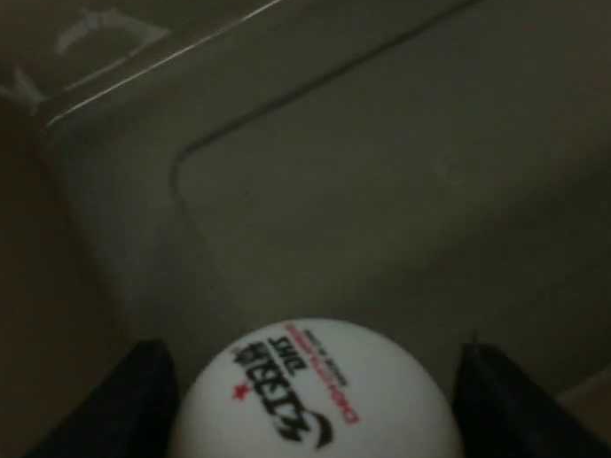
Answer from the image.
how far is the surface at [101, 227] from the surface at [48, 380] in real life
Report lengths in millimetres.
About 73 millimetres.
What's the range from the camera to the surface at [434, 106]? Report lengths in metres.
About 0.27 metres.
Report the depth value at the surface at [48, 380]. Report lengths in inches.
About 8 inches.
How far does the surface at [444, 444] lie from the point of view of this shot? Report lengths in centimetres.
About 10 centimetres.
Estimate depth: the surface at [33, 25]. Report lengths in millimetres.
About 220 millimetres.
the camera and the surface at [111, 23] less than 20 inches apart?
Yes.
